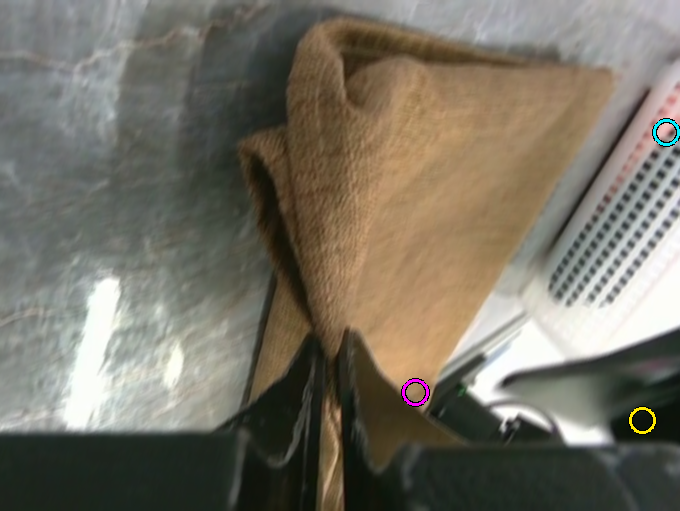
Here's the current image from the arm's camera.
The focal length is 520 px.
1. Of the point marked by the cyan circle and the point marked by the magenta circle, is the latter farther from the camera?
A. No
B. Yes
A
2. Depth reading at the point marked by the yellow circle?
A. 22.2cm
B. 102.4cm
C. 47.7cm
A
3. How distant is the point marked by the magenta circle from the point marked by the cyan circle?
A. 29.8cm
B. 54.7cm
A
